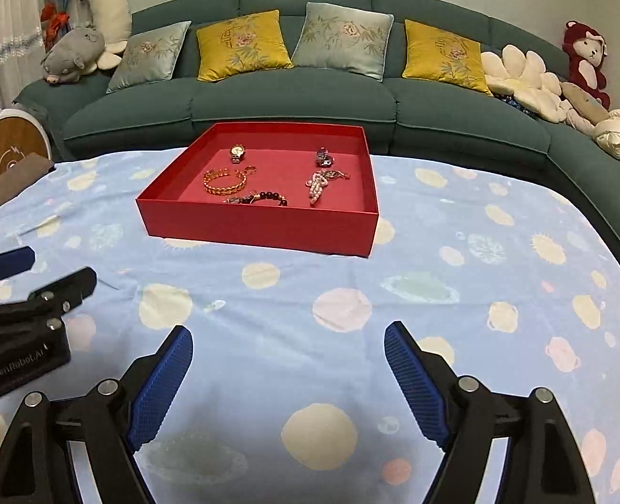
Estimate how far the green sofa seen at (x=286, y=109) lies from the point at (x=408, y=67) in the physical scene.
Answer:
66.9 cm
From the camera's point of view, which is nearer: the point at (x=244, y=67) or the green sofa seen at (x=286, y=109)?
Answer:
the green sofa seen at (x=286, y=109)
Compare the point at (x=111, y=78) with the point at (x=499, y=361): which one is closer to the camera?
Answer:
the point at (x=499, y=361)
